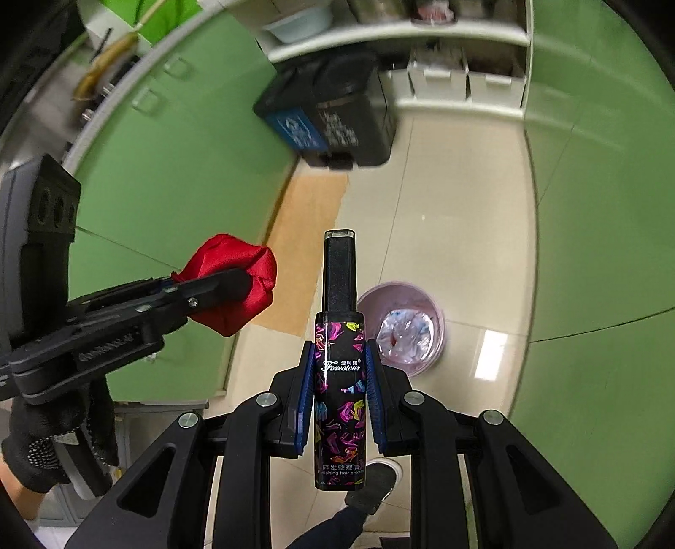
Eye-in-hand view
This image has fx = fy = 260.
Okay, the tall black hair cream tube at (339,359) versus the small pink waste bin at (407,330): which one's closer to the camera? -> the tall black hair cream tube
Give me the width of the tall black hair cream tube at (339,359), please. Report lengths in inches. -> ~0.9 inches
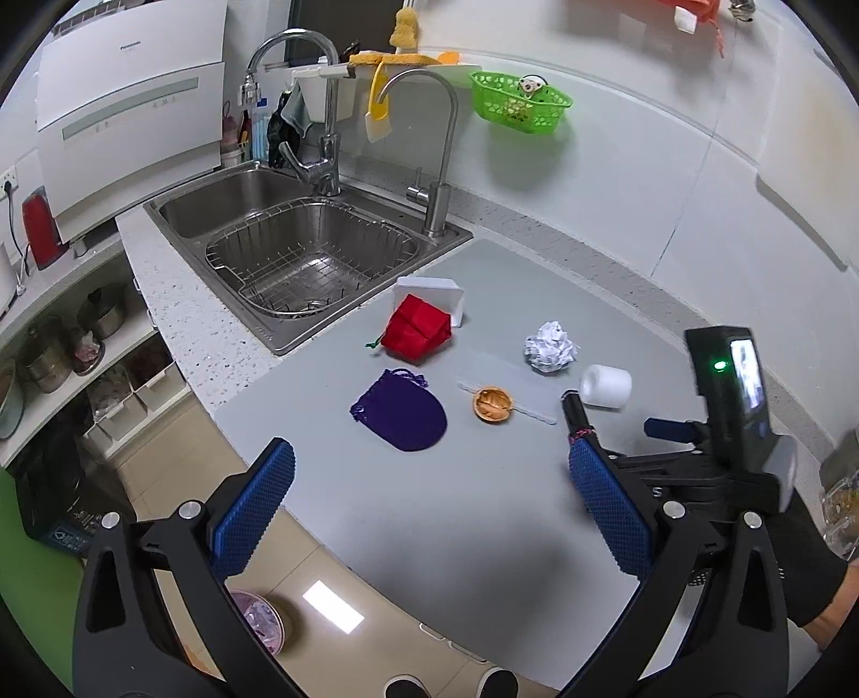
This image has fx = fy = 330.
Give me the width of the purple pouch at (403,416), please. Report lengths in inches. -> ~3.0 inches
